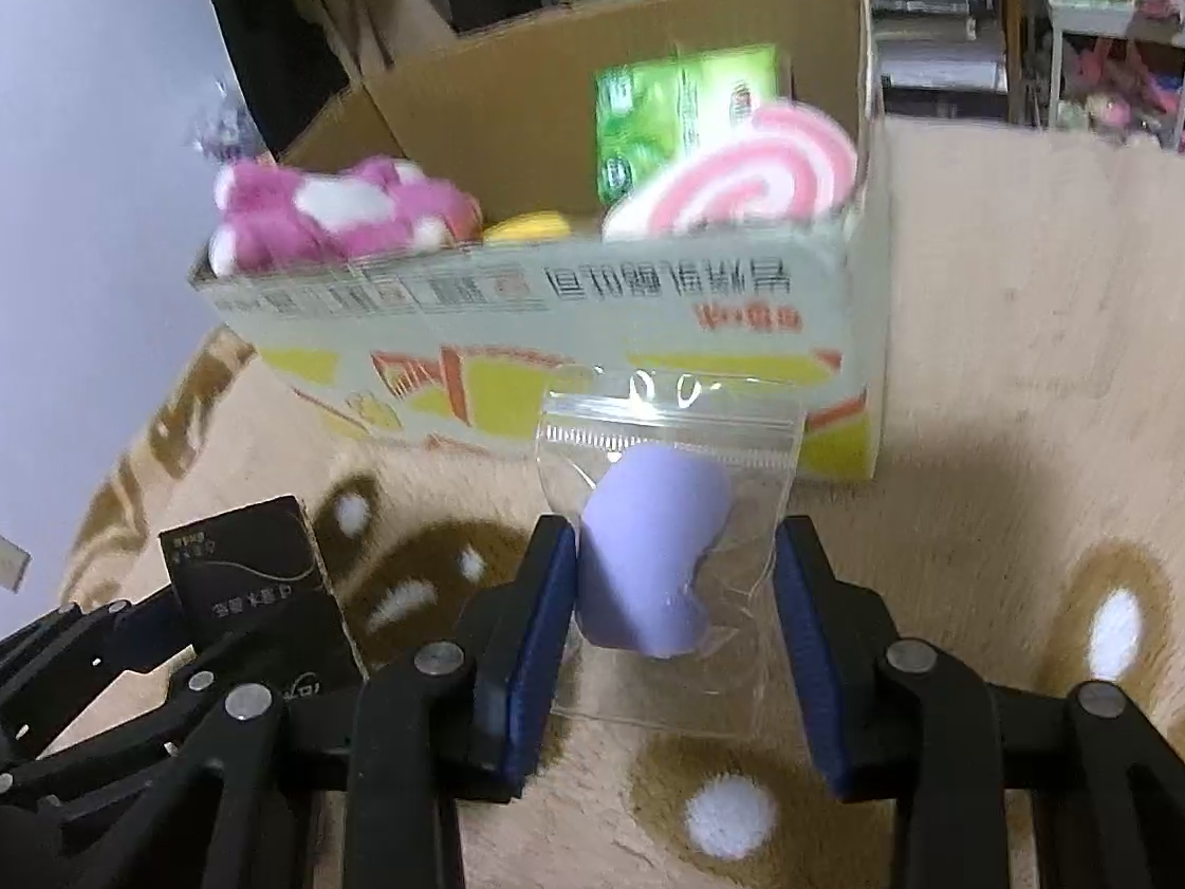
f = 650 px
If paint floods the photo upward from the bottom, does the pink plush toy stay clear of it longer than the purple sponge?
(A) yes
(B) no
(A) yes

If the pink plush toy were put where the purple sponge is and the purple sponge where the pink plush toy is, would the purple sponge be moving toward the camera?
(A) yes
(B) no
(B) no

Is the purple sponge's pixel column index in the image higher than the pink plush toy's?
(A) yes
(B) no
(A) yes

With y measured upward from the image's bottom edge, which of the pink plush toy or the purple sponge comes first when sorting by y descending?
(A) the pink plush toy
(B) the purple sponge
(A) the pink plush toy

If the lens is focused on the purple sponge, should I tell the photographer to turn the focus nearer or farther to sharpen the pink plush toy?
(A) nearer
(B) farther
(B) farther

Numbering the items starting from the image's left edge, which gets number 1, the pink plush toy or the purple sponge?
(A) the pink plush toy
(B) the purple sponge
(A) the pink plush toy

